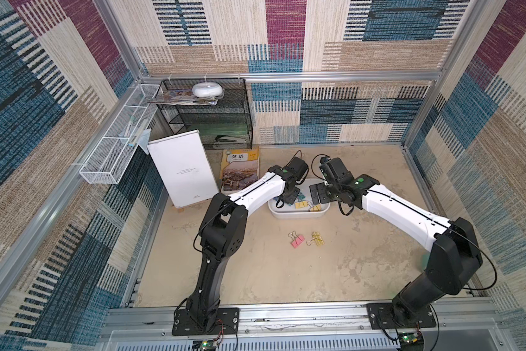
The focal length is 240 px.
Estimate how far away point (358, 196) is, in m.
0.587
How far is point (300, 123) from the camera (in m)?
1.175
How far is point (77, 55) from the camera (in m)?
0.671
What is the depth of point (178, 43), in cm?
86.0
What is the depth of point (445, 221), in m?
0.476
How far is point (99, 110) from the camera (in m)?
0.755
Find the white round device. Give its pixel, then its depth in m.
(207, 90), 0.877 m
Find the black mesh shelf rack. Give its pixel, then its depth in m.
(225, 125), 1.115 m
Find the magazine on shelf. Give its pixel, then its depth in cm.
(186, 97), 91.7 cm
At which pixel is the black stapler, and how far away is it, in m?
(221, 138), 1.124 m
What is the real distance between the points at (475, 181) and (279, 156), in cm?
77.8
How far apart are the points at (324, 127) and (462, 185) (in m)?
0.612
